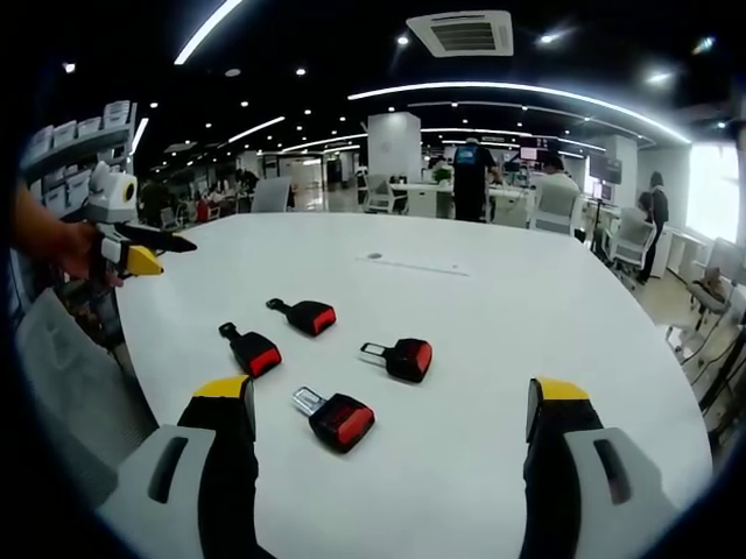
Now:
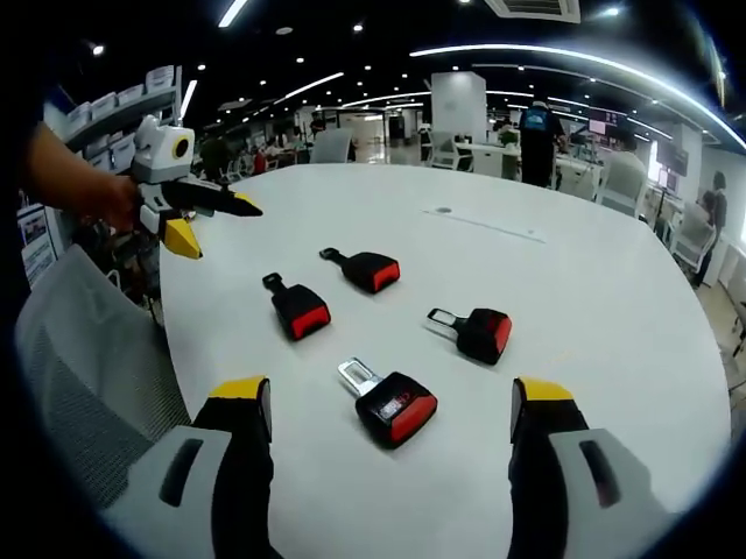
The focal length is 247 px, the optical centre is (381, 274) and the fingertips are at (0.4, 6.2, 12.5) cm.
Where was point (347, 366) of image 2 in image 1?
[299, 394]
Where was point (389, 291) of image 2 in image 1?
[328, 333]
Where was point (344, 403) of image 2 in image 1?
[299, 422]
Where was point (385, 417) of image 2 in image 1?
[332, 426]
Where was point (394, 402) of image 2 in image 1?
[339, 415]
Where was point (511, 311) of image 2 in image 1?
[433, 338]
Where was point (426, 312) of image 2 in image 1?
[359, 347]
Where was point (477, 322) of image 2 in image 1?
[402, 349]
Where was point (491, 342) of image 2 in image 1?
[414, 365]
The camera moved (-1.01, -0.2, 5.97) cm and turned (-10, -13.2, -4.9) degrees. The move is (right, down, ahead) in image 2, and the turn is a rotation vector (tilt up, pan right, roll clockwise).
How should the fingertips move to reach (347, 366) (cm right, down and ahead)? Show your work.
Match in image 1: (299, 394)
Lens distortion: too large to triangulate
Estimated depth ≈ 21.6 cm
Right of the camera ≈ -3.1 cm
Down from the camera ≈ 8.5 cm
Offset = (right, down, depth) - fingertips = (-3.1, 8.5, 21.6) - (0.4, 6.2, 12.5) = (-3.5, 2.3, 9.1) cm
Between the fingers? no
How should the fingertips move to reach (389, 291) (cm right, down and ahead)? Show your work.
Match in image 1: (328, 333)
Lens distortion: small
With the camera's turn undone = (328, 333) rotated by (10, 13.2, 4.9) degrees = (384, 286)
Shift in x = 384 - 389 = -5 px, too small to triangulate
Estimated depth ≈ 32.3 cm
Right of the camera = (x - centre x) * depth / focal length = (389 - 381) * 32.3 / 247 = 1.0 cm
Down from the camera = (y - centre y) * depth / focal length = (291 - 274) * 32.3 / 247 = 2.2 cm
Offset = (right, down, depth) - fingertips = (1.0, 2.2, 32.3) - (0.4, 6.2, 12.5) = (0.6, -4.0, 19.8) cm
Between the fingers? no
